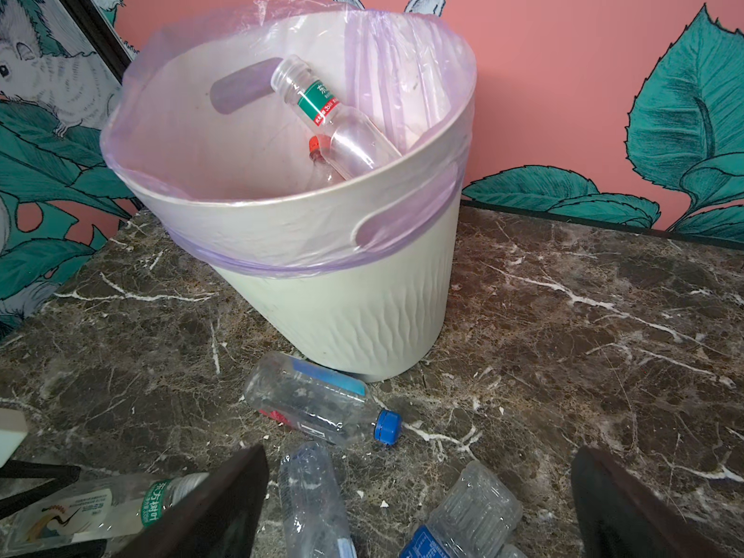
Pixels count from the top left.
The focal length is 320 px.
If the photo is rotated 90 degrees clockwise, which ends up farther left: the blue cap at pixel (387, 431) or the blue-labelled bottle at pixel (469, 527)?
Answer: the blue-labelled bottle
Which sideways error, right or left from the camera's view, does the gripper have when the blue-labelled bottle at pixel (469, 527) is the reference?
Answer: left
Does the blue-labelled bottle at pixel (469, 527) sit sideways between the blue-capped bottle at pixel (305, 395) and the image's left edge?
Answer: no
